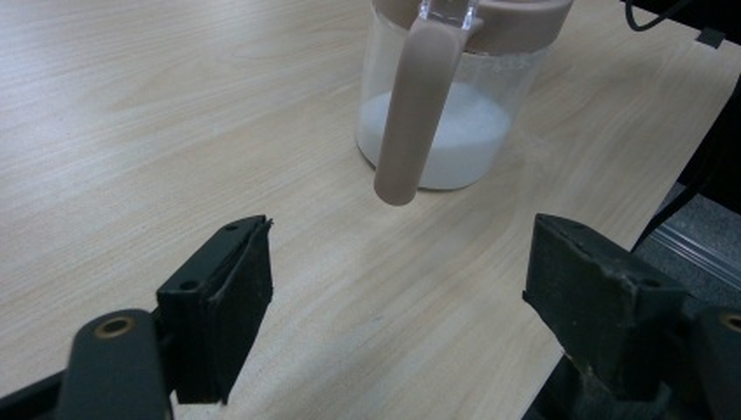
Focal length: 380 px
How wide is the tan handle located at (436,39), for grasping purposes?
0.018 m or so.
What's the biggest dimension of the tan handle located at (436,39)?
Roughly 0.069 m at its longest.
Could you estimate how far the tan handle located at (436,39) is from the camera?
Close to 0.117 m.
I'd like the distance from the camera to the jug located at (457,51).
The camera is 0.119 m from the jug located at (457,51).
